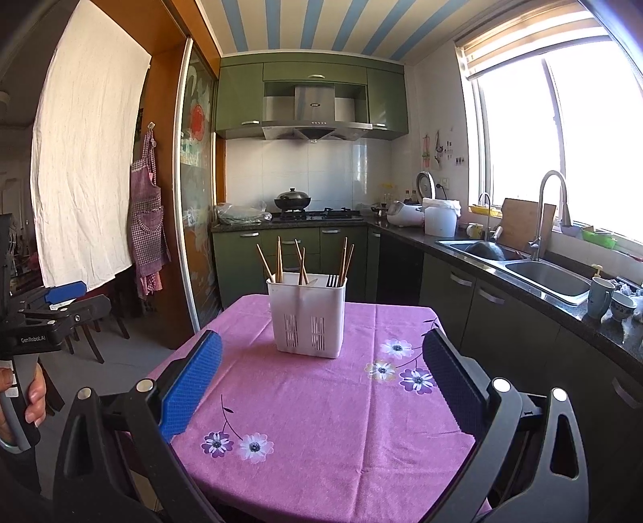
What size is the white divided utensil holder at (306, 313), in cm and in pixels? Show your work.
Actual size ≈ 13.8 cm
Opposite edges: (271, 312), (343, 317)
Size in pixels = √((343 − 271)² + (317 − 312)²) = 72 px
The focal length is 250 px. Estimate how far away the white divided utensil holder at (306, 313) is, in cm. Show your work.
Distance from the camera = focal length × actual size ÷ size in pixels = 250 × 13.8 ÷ 72 = 47.9 cm
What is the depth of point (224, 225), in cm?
192.4
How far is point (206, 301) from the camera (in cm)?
170.5
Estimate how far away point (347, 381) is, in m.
0.403
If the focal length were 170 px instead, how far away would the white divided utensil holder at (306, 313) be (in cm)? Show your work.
Distance from the camera = focal length × actual size ÷ size in pixels = 170 × 13.8 ÷ 72 = 32.6 cm
